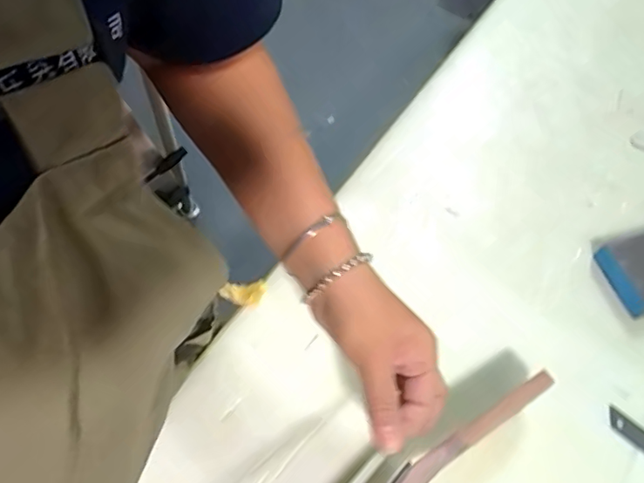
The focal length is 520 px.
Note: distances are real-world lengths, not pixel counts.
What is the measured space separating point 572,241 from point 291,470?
33.2 centimetres

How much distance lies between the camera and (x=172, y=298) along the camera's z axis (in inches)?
8.06

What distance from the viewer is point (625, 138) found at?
55.9 cm

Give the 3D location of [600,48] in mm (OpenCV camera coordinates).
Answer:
(350, -242, 649)

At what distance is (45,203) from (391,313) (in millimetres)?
219

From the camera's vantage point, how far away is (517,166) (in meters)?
0.55

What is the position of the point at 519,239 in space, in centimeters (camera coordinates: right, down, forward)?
(19.1, -0.2, 50.1)

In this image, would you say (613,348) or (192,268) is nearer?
(192,268)

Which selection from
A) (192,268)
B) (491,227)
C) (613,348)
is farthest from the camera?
(491,227)

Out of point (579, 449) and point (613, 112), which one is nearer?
point (579, 449)

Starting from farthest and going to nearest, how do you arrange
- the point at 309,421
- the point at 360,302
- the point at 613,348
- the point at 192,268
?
the point at 613,348 > the point at 309,421 > the point at 360,302 > the point at 192,268

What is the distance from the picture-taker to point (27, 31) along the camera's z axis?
0.445ft

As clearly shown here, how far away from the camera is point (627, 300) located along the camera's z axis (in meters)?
0.46

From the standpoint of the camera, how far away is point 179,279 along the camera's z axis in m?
0.20

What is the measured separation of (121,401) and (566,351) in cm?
36.9

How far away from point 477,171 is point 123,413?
437mm

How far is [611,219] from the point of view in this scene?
50.9cm

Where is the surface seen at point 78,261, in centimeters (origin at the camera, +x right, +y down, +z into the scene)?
(-7.6, 0.6, 16.5)

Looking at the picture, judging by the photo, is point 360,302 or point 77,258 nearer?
point 77,258

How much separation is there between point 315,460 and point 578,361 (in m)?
0.23

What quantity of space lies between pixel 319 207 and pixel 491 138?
0.32 metres

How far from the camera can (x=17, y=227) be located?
14.6 centimetres

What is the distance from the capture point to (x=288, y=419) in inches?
15.59
